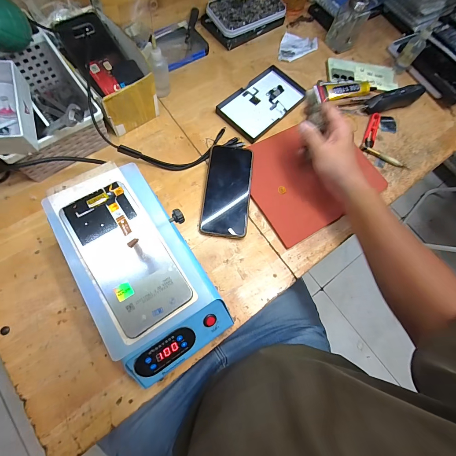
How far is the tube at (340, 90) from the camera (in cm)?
54.3
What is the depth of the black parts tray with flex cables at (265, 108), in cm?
52.1
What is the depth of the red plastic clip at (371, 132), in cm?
53.0
